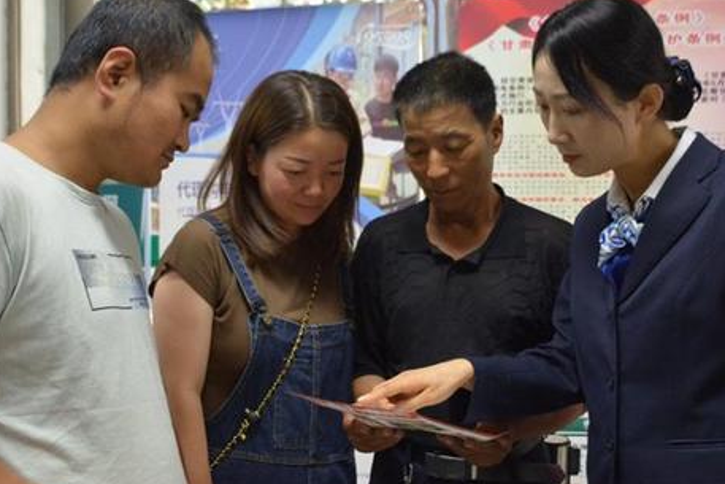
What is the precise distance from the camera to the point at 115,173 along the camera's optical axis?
3.87 feet

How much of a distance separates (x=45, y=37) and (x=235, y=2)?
895 mm

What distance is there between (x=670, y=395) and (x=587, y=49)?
1.74 ft

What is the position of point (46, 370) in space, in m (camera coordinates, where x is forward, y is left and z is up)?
(1.04, 0.37, -0.15)

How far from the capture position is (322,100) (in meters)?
1.66

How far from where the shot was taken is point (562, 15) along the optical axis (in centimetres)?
140

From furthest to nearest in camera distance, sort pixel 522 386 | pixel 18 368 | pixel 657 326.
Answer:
1. pixel 522 386
2. pixel 657 326
3. pixel 18 368

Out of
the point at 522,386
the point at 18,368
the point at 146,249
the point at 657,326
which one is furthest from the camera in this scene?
the point at 146,249

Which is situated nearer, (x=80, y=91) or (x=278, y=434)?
(x=80, y=91)

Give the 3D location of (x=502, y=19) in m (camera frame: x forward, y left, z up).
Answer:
(2.99, -0.47, 0.75)

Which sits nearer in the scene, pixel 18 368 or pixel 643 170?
pixel 18 368

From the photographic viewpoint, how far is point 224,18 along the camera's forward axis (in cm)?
331

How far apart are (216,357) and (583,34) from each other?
82 cm

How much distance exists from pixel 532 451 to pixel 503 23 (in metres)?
1.72

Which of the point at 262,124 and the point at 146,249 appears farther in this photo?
the point at 146,249

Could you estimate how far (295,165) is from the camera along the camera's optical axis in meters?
1.63

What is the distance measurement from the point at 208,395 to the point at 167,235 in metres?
1.87

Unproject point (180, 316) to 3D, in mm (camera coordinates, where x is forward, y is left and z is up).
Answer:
(1524, 312, -127)

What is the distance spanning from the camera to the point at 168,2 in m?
1.19

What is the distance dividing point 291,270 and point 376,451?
1.25ft

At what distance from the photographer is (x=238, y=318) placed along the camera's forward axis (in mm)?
1575

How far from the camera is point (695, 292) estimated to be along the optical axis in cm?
128

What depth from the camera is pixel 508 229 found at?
172cm
